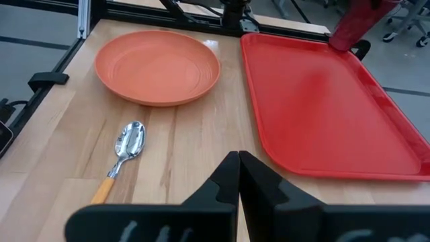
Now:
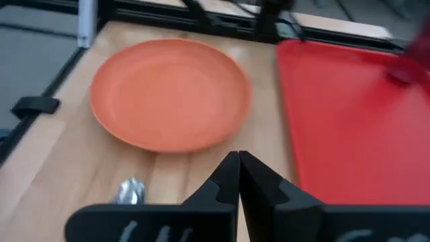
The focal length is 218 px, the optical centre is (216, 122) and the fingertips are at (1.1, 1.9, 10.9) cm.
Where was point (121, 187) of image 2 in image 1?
[125, 131]
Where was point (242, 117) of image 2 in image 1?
[214, 82]
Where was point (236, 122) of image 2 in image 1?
[210, 87]
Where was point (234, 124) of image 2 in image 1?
[208, 87]
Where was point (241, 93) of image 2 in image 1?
[213, 68]
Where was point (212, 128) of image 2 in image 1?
[192, 91]
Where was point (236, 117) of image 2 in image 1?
[210, 83]
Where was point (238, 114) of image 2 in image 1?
[211, 81]
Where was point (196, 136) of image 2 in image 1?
[180, 96]
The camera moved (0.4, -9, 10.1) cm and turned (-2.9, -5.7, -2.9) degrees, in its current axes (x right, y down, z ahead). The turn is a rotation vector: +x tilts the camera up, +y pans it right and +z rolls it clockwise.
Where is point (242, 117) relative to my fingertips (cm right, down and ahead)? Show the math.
Match in image 1: (214, 82)
Lens distortion: small
With the camera's turn undone = (214, 82) rotated by (2.9, 5.7, 2.9) degrees = (238, 71)
Shift in y = 71 − 117 = -46 px
Pixels from centre = 71 − 122 = -51 px
Depth = (focal length × move down − pixels from centre × move ahead) ÷ shift = (218 × (-9) − (-51) × 10.1) ÷ (-46) = (-1962 − (-515.1)) ÷ (-46) = -1446.9 ÷ (-46) = 31.5 cm
Right of the camera = (x − centre x) × depth ÷ focal length = (242 − 216) × 31.5 ÷ 218 = 3.8 cm
Down from the camera = (y − centre y) × depth ÷ focal length = (117 − 122) × 31.5 ÷ 218 = -0.7 cm
Offset = (right, down, depth) − fingertips = (3.8, -0.7, 31.5) − (1.1, 1.9, 10.9) = (2.7, -2.6, 20.6) cm
Would the fingertips close on that exact spot? no
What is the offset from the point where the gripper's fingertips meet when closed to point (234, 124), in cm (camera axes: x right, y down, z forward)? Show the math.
Match in image 1: (208, 87)
Lens distortion: small
With the camera's turn undone = (208, 87) rotated by (2.9, 5.7, 2.9) degrees = (232, 76)
Shift in y = 76 − 124 = -48 px
Pixels from centre = 76 − 122 = -46 px
Depth = (focal length × move down − pixels from centre × move ahead) ÷ shift = (218 × (-9) − (-46) × 10.1) ÷ (-48) = (-1962 − (-464.6)) ÷ (-48) = -1497.4 ÷ (-48) = 31.2 cm
Right of the camera ≈ 2.7 cm
Down from the camera ≈ 0.2 cm
Offset = (right, down, depth) − fingertips = (2.7, 0.2, 31.2) − (1.1, 1.9, 10.9) = (1.6, -1.7, 20.3) cm
Would the fingertips close on that exact spot? no
